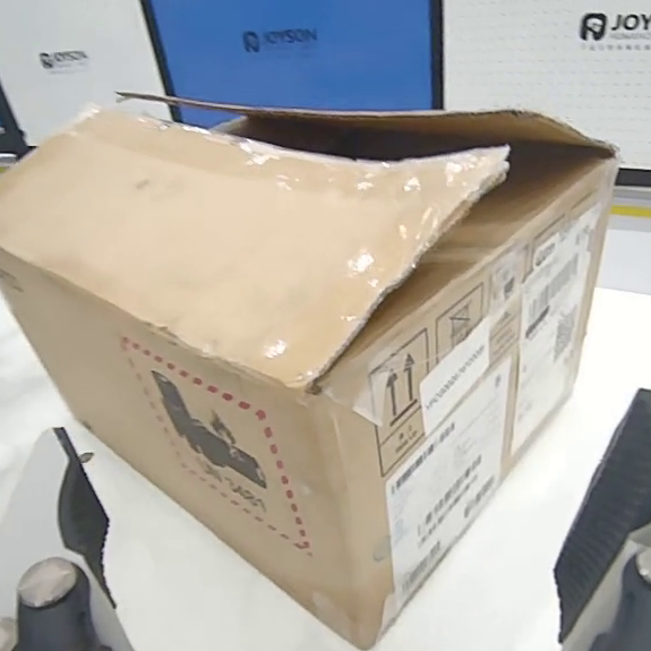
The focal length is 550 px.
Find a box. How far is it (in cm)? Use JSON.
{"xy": [322, 324], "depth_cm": 17.9}
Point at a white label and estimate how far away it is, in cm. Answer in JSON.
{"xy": [443, 482], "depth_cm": 26.7}
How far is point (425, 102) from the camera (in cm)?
236.0
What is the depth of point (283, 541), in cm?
25.6
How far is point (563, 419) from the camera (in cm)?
37.8
